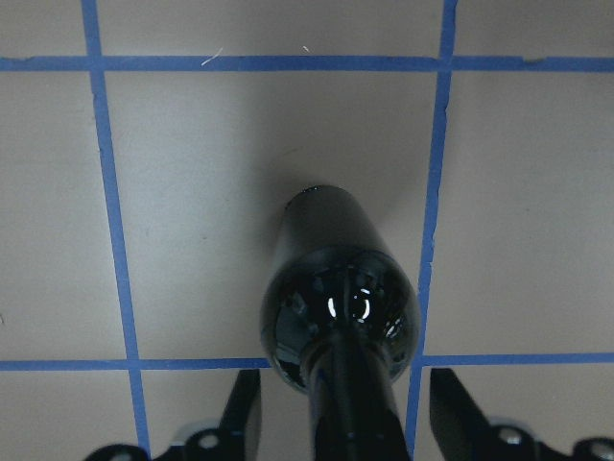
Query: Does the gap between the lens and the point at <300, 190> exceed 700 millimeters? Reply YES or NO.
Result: NO
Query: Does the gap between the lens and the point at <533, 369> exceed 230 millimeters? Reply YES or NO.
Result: YES
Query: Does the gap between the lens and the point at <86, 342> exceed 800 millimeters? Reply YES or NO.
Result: NO
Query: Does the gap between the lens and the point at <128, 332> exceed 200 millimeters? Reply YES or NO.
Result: YES
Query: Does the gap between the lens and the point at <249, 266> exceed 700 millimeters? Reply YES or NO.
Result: NO
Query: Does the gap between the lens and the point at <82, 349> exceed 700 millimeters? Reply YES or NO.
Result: NO
